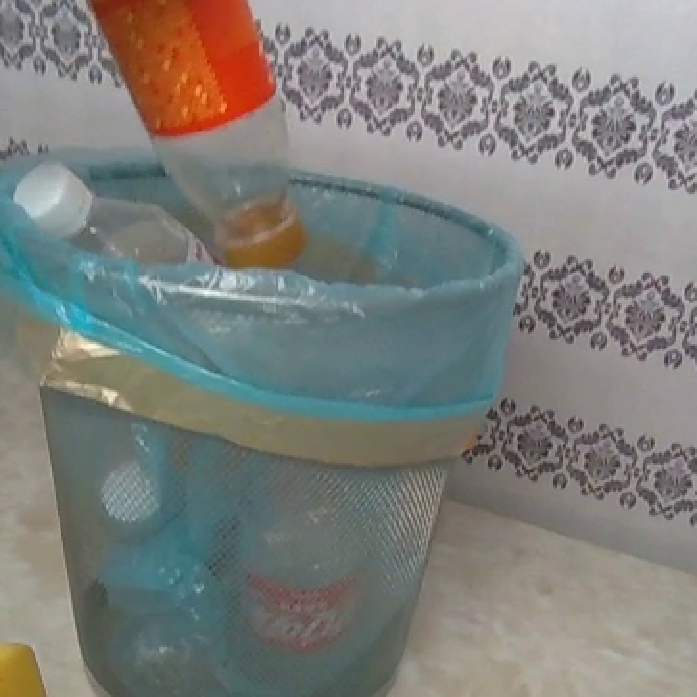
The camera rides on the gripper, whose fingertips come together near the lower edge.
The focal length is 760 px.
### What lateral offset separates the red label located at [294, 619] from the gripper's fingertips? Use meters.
About 0.044 m left, I think.

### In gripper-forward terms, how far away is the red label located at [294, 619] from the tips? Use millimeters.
Around 214 mm forward.

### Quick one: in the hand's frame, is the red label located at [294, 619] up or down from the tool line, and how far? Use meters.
You'd move 0.184 m down.

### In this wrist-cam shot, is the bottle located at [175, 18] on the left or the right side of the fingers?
Left, judging by the image.

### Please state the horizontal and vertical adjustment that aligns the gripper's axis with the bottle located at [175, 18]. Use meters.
You'd move 0.075 m left and 0.077 m up.

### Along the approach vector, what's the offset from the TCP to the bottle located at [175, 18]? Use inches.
About 9.1 in.

